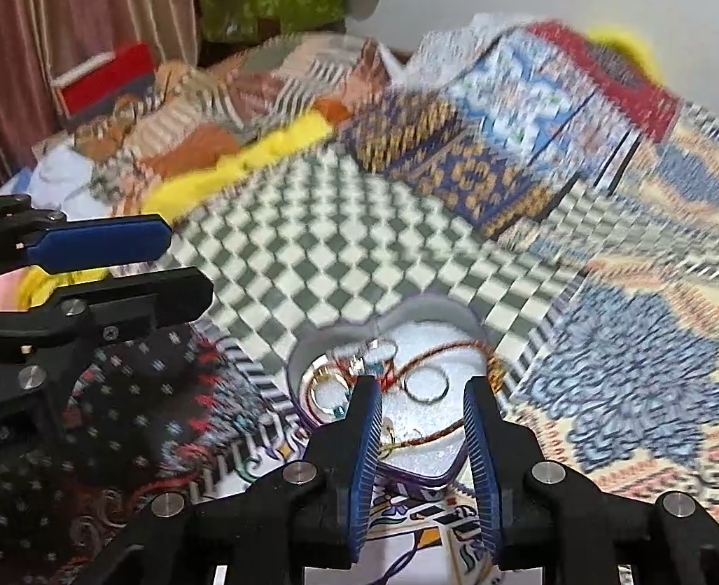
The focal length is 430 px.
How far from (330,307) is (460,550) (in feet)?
0.520

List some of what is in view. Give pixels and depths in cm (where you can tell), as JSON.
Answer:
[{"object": "heart-shaped purple-rimmed jewelry box", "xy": [430, 431], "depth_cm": 18.6}, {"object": "red-gold bangle", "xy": [430, 365]}]

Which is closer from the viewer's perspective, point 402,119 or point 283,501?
point 283,501

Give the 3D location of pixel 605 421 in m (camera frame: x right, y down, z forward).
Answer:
(0.125, 0.068, 0.190)

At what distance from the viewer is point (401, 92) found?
18.58 inches

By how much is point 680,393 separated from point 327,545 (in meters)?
0.220

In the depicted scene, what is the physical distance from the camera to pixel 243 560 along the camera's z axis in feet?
0.193

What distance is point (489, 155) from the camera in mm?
395

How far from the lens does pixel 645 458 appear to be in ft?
0.544

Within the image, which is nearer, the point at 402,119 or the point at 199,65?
the point at 402,119

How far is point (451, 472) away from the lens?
0.543 ft

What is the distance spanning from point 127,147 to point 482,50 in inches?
24.33

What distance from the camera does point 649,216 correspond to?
1.169ft

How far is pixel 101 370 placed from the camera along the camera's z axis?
0.241 metres

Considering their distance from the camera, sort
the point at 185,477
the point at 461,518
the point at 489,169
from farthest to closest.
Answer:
the point at 489,169
the point at 185,477
the point at 461,518

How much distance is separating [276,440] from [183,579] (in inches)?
6.30

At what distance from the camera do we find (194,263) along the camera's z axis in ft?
0.961

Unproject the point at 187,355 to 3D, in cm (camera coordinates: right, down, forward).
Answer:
(-10.5, 3.8, 24.5)
